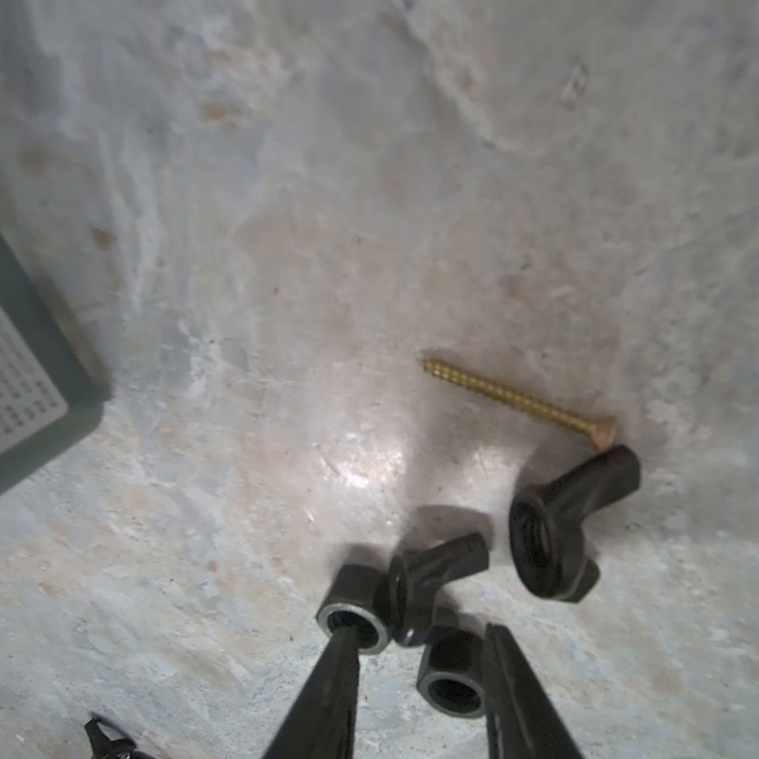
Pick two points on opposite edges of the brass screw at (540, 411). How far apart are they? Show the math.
True size ≈ 3.4 cm
Edge pixels: (444, 380), (614, 436)
Size in pixels = √((614 − 444)² + (436 − 380)²) = 179 px
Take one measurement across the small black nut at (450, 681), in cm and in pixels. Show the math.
True size ≈ 2.3 cm
Edge pixels: (448, 635), (452, 715)
Size in pixels = √((452 − 448)² + (715 − 635)²) = 80 px
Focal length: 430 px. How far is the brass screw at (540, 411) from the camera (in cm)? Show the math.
Depth = focal length × true size ÷ size in pixels = 430 × 3.4 ÷ 179 = 8.2 cm
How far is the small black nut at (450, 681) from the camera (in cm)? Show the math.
Depth = focal length × true size ÷ size in pixels = 430 × 2.3 ÷ 80 = 12.4 cm
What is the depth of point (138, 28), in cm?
7.2
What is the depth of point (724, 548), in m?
0.090
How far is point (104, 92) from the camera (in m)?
0.078
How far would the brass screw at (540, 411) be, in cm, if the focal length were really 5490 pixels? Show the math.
Depth = focal length × true size ÷ size in pixels = 5490 × 3.4 ÷ 179 = 104.3 cm
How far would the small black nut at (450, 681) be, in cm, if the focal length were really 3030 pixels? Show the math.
Depth = focal length × true size ÷ size in pixels = 3030 × 2.3 ÷ 80 = 87.1 cm
